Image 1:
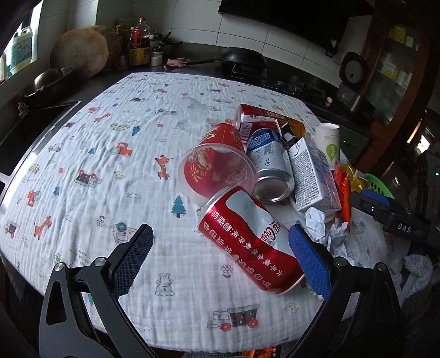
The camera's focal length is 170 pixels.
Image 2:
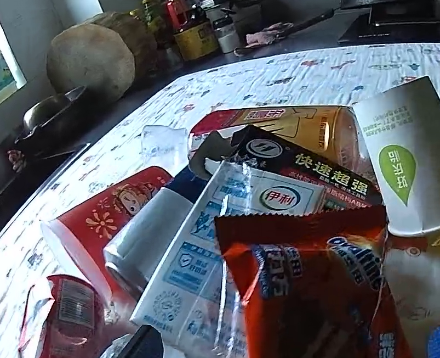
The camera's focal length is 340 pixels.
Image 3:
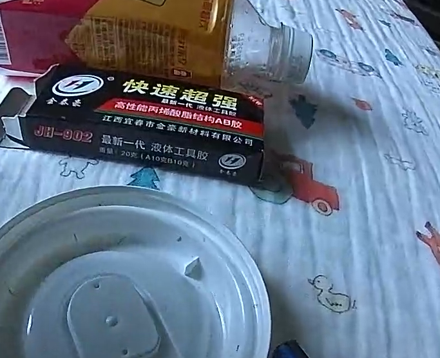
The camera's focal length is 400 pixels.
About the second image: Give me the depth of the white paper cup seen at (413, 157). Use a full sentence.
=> The camera's distance to the white paper cup seen at (413, 157) comes out to 15.7 centimeters.
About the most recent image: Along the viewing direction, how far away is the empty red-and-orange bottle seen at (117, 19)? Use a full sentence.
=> Measured from the camera, the empty red-and-orange bottle seen at (117, 19) is 16.9 centimeters away.
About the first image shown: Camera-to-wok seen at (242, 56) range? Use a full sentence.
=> The distance between the lens and the wok seen at (242, 56) is 72.9 centimeters.
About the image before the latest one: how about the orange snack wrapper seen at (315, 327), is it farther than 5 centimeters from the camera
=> yes
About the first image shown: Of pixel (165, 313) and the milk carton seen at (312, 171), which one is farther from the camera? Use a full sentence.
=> Of the milk carton seen at (312, 171) and pixel (165, 313), the one sitting further away is the milk carton seen at (312, 171).
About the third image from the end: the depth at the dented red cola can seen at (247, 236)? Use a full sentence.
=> Measured from the camera, the dented red cola can seen at (247, 236) is 13.2 centimeters away.
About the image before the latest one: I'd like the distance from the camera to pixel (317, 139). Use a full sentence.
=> The range from the camera to pixel (317, 139) is 22.9 centimeters.
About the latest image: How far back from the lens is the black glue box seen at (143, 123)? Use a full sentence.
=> From where the picture was taken, the black glue box seen at (143, 123) is about 16.1 centimeters away.
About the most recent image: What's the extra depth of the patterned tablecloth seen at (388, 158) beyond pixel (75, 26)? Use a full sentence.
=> The difference in camera distance, the patterned tablecloth seen at (388, 158) minus pixel (75, 26), is 3.6 centimeters.
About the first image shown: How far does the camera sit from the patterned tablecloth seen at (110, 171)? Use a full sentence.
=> The camera sees the patterned tablecloth seen at (110, 171) at a depth of 21.6 centimeters.
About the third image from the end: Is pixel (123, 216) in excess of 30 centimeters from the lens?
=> no
